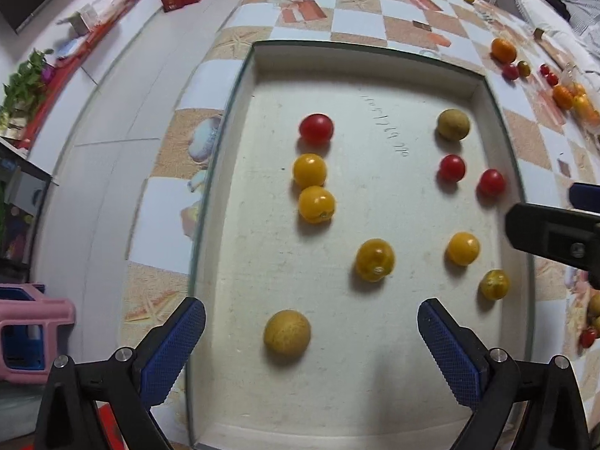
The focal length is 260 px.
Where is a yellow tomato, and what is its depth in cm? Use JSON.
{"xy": [374, 261], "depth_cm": 13.5}
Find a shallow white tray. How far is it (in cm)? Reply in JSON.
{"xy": [367, 399], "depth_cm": 13.3}
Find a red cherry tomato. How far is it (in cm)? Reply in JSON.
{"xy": [316, 129], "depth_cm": 16.0}
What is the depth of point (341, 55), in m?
0.179
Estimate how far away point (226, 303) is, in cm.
15.0
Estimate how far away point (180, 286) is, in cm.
15.1
